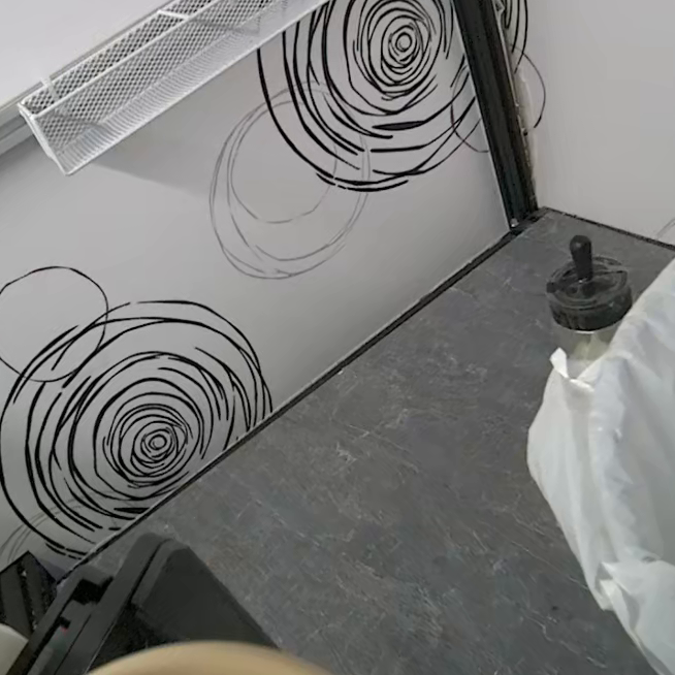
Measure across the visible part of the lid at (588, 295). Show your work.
True span ≈ 6.4 cm
Opposite edges: (569, 329), (609, 258)
Span in pixels = sqrt((609 - 569)^2 + (329 - 258)^2) = 81 px
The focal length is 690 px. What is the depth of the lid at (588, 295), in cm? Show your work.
Distance from the camera = focal length * true span / span in pixels = 690 * 6.4 / 81 = 54.5 cm
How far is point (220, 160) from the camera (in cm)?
72.9
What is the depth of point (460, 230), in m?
0.892
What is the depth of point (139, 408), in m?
0.787
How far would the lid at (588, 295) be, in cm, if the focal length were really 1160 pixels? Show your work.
Distance from the camera = focal length * true span / span in pixels = 1160 * 6.4 / 81 = 91.7 cm
